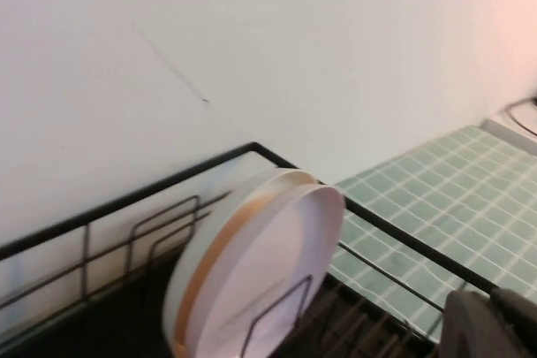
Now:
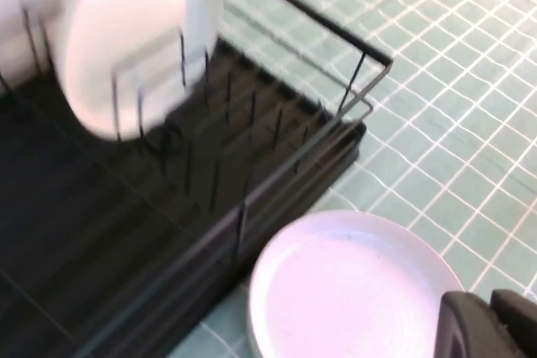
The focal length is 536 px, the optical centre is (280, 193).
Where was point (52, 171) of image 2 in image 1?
out of view
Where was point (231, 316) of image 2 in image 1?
out of view
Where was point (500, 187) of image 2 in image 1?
out of view
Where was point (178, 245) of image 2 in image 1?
out of view
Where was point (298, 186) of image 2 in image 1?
out of view
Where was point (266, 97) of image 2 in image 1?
[369, 331]
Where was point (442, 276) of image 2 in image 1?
out of view
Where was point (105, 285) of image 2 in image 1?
out of view
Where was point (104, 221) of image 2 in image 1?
out of view
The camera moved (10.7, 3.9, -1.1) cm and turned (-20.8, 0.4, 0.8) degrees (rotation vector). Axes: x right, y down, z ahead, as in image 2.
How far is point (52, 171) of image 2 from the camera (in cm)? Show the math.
Match in image 1: out of view, so can't triangulate
Estimated depth ≈ 49.8 cm
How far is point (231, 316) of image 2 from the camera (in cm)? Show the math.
Match in image 1: out of view, so can't triangulate
Estimated depth ≈ 44.7 cm
